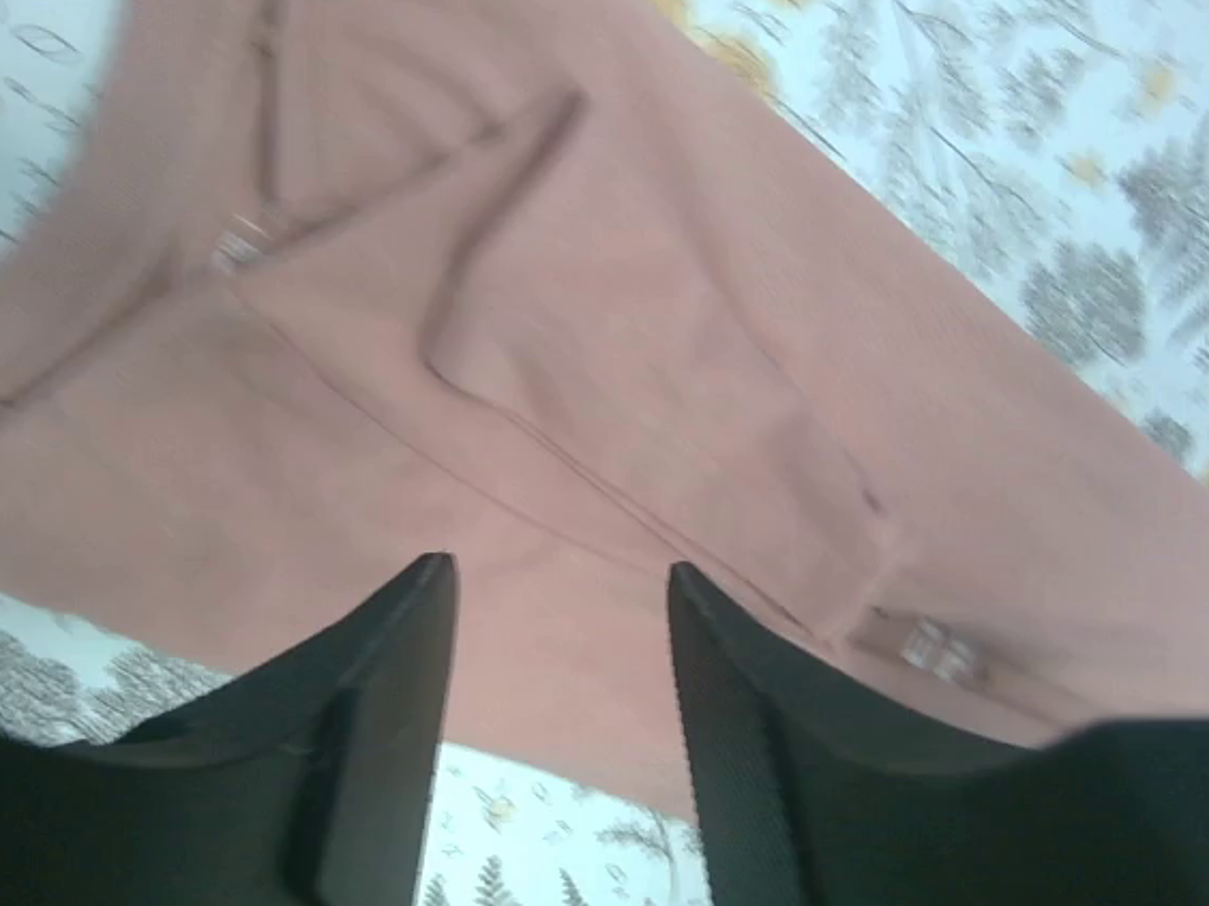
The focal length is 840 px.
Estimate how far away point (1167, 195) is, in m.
0.33
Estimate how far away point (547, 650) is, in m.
0.27
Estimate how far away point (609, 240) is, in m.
0.24
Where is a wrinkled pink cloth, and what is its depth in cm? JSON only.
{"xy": [566, 328], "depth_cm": 24.6}
